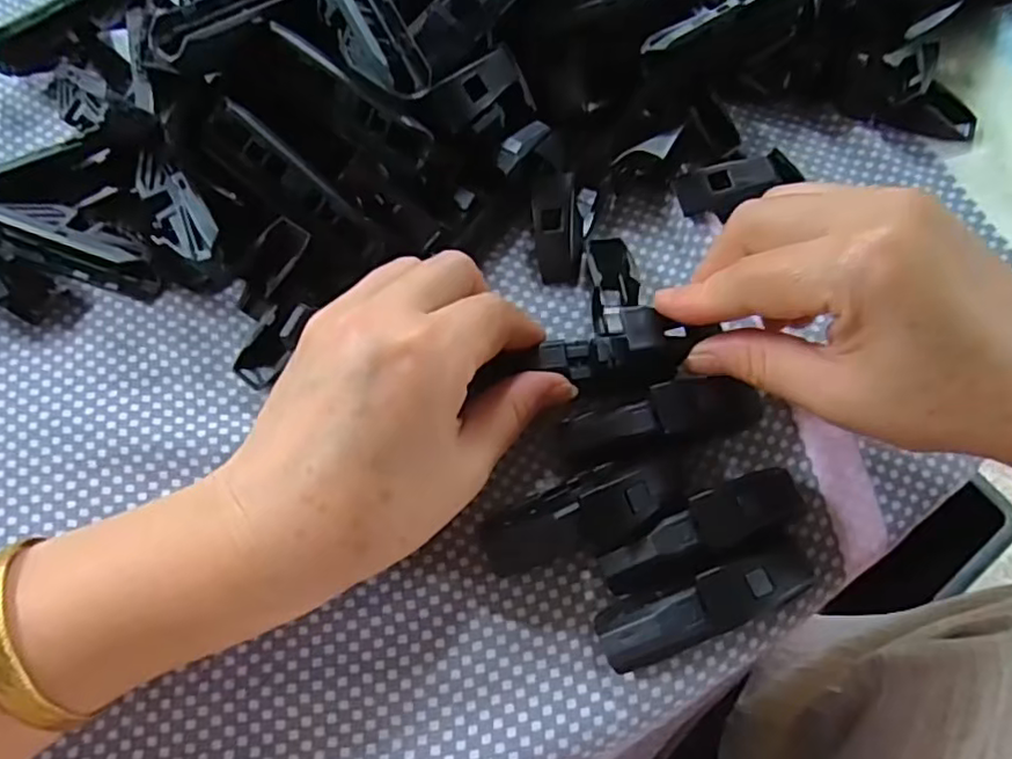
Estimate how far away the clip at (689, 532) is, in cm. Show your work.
Edge pixels: (604, 580), (794, 485)
True size ≈ 7.1 cm
Size in pixels = √((794 - 604)² + (580 - 485)²) = 212 px
Focal length ≈ 690 px
Distance = focal length · true size / size in pixels = 690 · 7.1 / 212 = 23.1 cm
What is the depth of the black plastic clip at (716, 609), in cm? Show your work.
Edge pixels: (598, 644), (812, 569)
True size ≈ 7.2 cm
Size in pixels = √((812 - 598)² + (644 - 569)²) = 227 px
Distance = focal length · true size / size in pixels = 690 · 7.2 / 227 = 21.9 cm
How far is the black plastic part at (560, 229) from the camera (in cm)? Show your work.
Edge pixels: (552, 173), (561, 285)
True size ≈ 4.5 cm
Size in pixels = √((561 - 552)² + (285 - 173)²) = 112 px
Distance = focal length · true size / size in pixels = 690 · 4.5 / 112 = 27.7 cm
